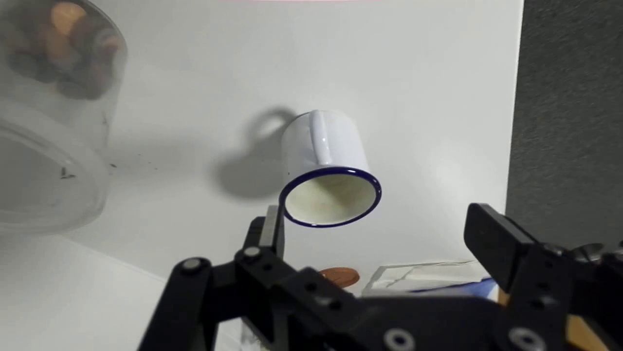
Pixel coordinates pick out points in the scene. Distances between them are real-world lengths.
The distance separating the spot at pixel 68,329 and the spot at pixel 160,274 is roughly 158 mm.
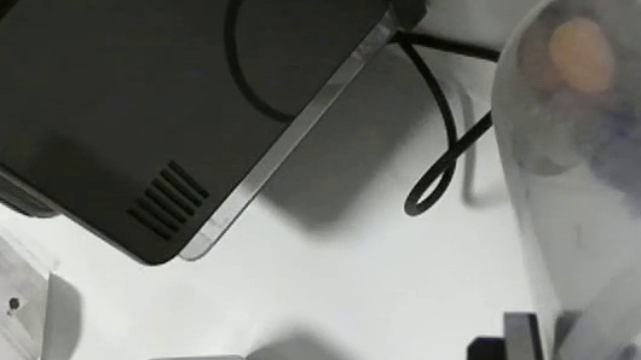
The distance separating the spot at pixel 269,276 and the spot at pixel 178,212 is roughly 161 mm.
